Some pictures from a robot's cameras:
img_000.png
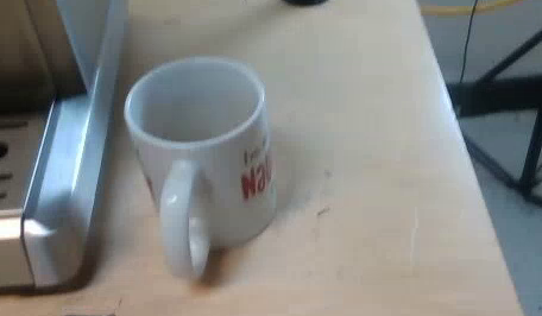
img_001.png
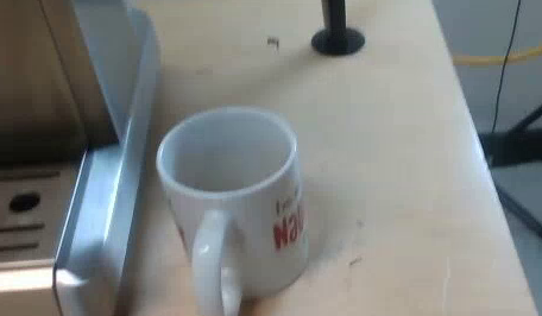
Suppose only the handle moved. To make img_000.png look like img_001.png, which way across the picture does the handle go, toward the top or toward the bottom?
Toward the bottom

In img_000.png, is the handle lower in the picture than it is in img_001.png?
No

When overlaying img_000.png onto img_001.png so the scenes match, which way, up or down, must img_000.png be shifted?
Down

